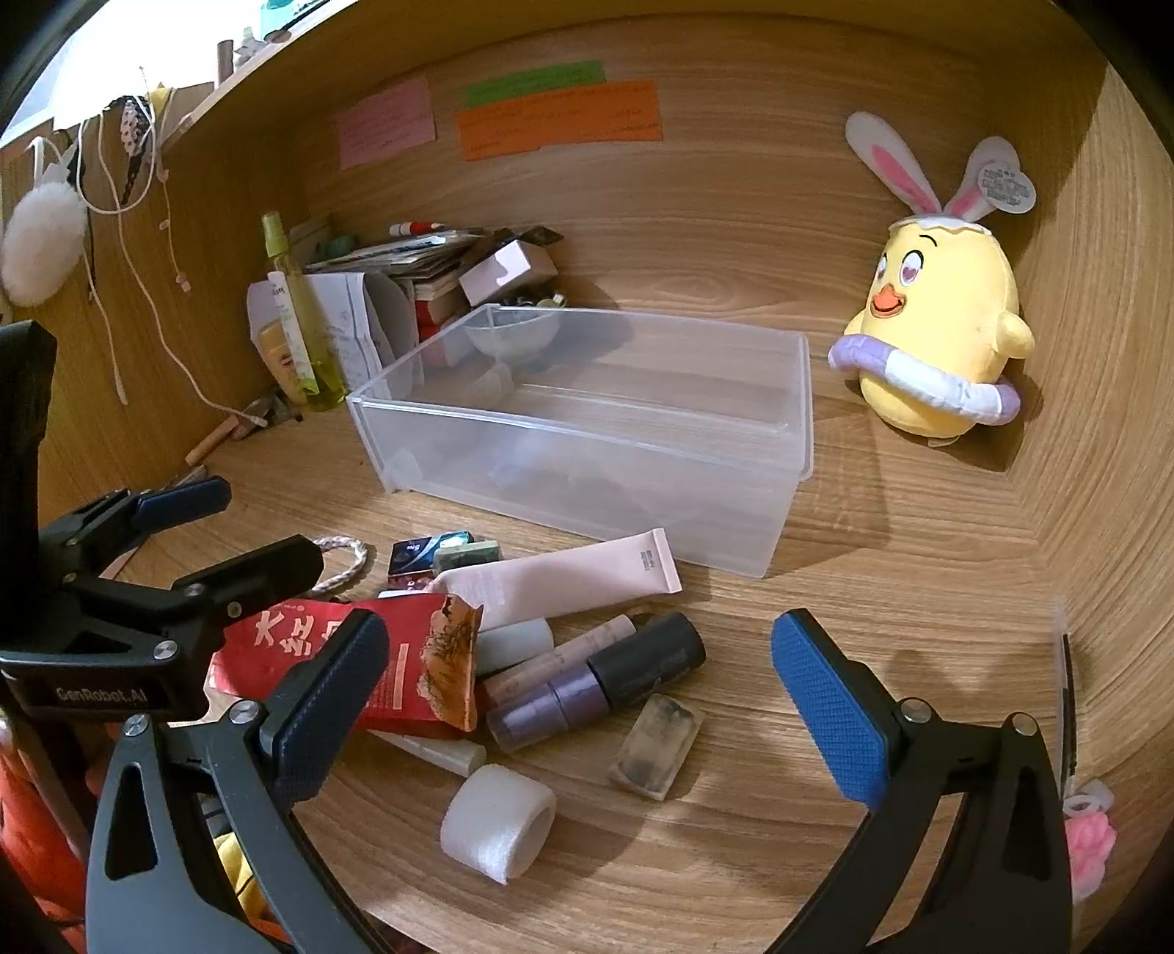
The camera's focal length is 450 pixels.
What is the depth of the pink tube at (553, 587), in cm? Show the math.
Actual span ~ 3.0 cm
Opposite edges: (546, 553), (559, 616)
Apparent span = sqrt((559 - 546)**2 + (616 - 553)**2) = 64 px
Distance from the camera = focal length * actual span / apparent span = 450 * 3.0 / 64 = 21.1 cm
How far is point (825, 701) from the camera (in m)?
0.07
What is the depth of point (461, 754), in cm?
14.9
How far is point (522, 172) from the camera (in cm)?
37.6
